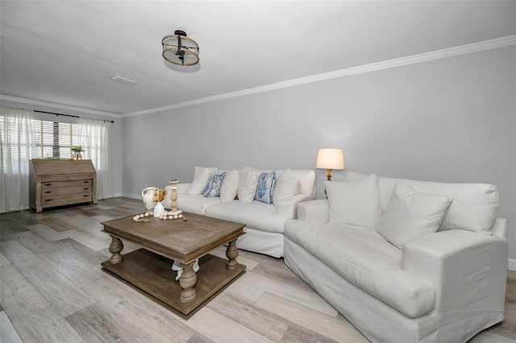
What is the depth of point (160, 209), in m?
2.154
